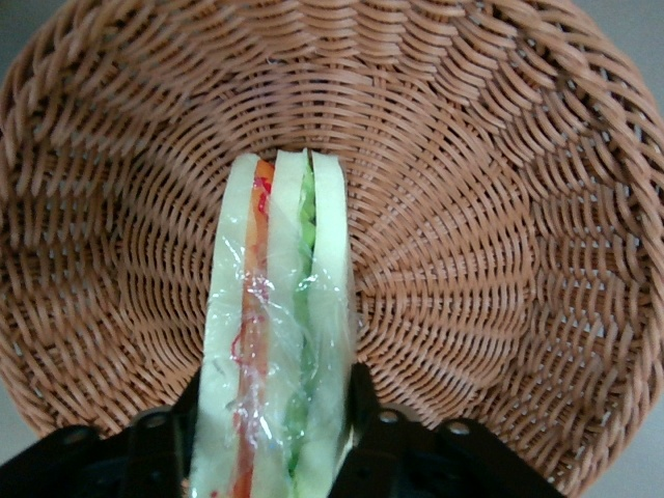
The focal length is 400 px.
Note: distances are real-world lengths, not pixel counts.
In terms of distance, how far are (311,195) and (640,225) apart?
0.124 metres

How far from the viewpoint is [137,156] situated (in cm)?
19.1

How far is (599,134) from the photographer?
0.145 meters

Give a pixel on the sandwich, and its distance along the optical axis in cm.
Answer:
(275,354), 13.4 cm

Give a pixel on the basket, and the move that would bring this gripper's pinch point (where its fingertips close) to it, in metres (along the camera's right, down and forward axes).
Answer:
[498,206], offset (0.088, -0.074, 0.023)

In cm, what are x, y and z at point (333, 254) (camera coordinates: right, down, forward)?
(-0.1, 0.0, 15.1)

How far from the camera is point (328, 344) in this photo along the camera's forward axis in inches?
5.55

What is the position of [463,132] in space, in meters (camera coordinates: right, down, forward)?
(0.057, -0.054, 0.179)

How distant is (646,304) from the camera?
6.17 inches

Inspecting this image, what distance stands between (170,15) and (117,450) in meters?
0.144

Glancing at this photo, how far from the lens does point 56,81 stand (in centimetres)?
14.6

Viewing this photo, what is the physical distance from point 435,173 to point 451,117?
1.01 inches

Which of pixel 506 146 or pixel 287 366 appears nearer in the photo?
pixel 287 366

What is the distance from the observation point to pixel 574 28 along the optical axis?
131 mm

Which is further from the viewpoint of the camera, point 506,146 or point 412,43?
point 506,146

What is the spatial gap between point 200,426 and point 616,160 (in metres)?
0.170

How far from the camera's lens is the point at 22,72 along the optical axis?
0.143 meters

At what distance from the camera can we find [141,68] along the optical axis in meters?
0.159

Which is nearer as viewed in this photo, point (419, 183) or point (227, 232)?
point (227, 232)
